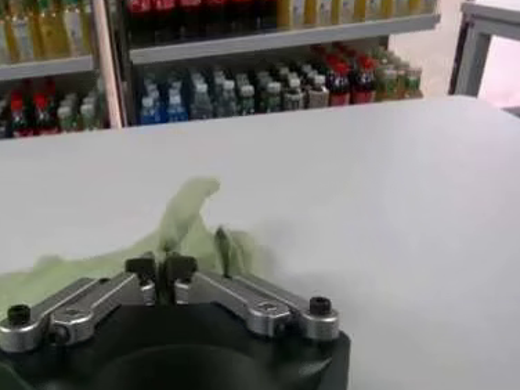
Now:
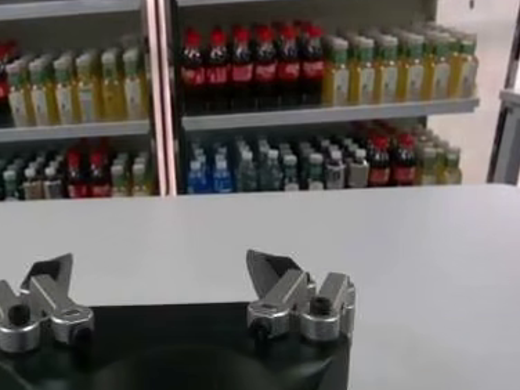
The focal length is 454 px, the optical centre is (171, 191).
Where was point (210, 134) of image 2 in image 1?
[163, 68]
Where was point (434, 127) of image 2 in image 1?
[395, 48]
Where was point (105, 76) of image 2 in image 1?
[41, 8]
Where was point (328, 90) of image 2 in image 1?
[284, 12]
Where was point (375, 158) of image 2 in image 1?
[335, 84]
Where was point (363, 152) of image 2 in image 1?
[322, 79]
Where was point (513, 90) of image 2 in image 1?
[475, 1]
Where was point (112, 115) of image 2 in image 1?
[53, 51]
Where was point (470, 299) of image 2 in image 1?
[422, 226]
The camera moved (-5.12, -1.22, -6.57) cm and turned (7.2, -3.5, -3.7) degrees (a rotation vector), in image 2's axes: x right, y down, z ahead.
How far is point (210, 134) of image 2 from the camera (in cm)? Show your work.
Match in image 1: (163, 68)
Lens distortion: small
With the camera's turn undone = (163, 68) rotated by (-7.2, 3.5, 3.7) degrees = (197, 128)
Shift in x = 197 - 210 = -13 px
Pixels from centre = 197 - 171 = 26 px
Depth = (focal length * move right - pixels from centre * move ahead) / shift = (454 * (-5.12) - 26 * (-6.57)) / (-13) = (-2324.48 - (-170.82)) / (-13) = -2153.66 / (-13) = 165.7 cm
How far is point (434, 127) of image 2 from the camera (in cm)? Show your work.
Match in image 1: (395, 48)
Lens distortion: small
With the camera's turn undone = (395, 48) rotated by (-7.2, 3.5, 3.7) degrees = (430, 120)
Shift in y = 120 - 127 = -7 px, too small to triangulate
Estimated depth ~ 166.2 cm
